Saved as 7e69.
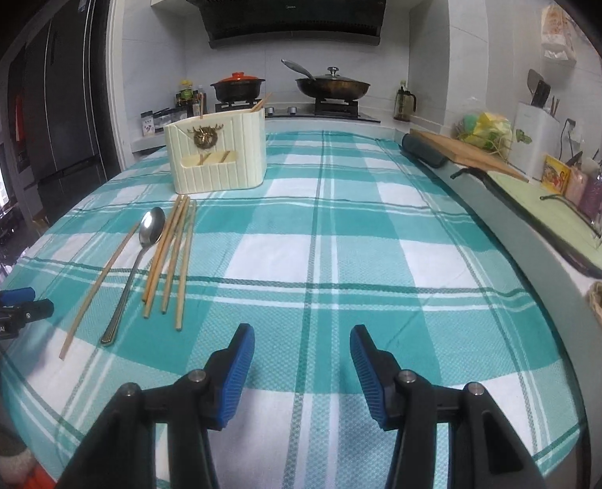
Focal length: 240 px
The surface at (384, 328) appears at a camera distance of 16.4 cm.
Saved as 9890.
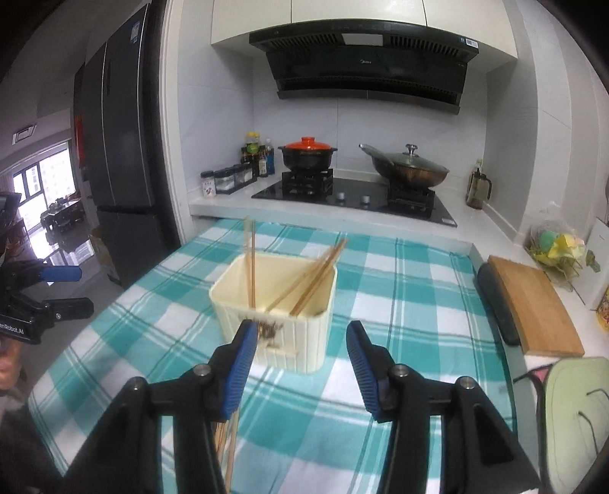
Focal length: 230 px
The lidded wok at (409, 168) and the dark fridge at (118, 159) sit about 125.7 cm from each other.
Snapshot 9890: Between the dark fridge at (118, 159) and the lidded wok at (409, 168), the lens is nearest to the lidded wok.
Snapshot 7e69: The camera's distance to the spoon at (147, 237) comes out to 24.9 cm.
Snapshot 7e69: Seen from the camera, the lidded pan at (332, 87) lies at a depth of 79.0 cm.
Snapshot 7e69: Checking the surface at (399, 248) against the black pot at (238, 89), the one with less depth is the surface at (399, 248).
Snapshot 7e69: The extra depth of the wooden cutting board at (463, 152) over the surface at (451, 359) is 25.3 cm.
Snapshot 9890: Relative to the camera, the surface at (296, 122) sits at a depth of 106.4 cm.
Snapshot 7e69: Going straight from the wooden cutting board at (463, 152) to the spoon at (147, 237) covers 56.0 cm.
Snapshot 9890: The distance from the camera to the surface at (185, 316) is 41.2 cm.
